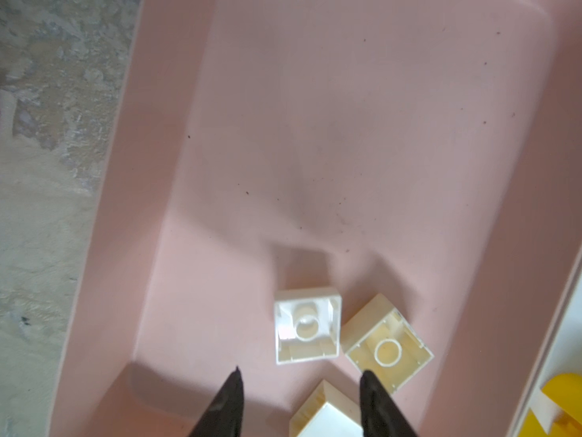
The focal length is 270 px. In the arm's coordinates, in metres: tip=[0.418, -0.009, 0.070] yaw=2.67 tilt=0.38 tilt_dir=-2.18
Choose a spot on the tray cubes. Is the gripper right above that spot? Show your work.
Tray cubes: pixel (306, 330)
Where the gripper would land: (293, 329)
Offset right in the picture ~ 0.007 m
Offset up in the picture ~ -0.001 m
Picture right, in the arm's axes = (cos(yaw), sin(yaw)) = (cos(2.67), sin(2.67)) = (-0.891, 0.454)
Picture up, in the arm's axes = (-sin(yaw), cos(yaw)) = (-0.454, -0.891)
Move = offset right * picture right + offset up * picture up = 0.007 * (-0.891, 0.454) + (-0.001) * (-0.454, -0.891) = (-0.006, 0.004) m
Target = tip + move = (0.418, -0.009) + (-0.006, 0.004) = (0.412, -0.005) m
Length of the move = sqrt((-0.006)**2 + 0.004**2) = 0.007 m
Lined up (within 0.02 m)? 0.007 < 0.02, so yes
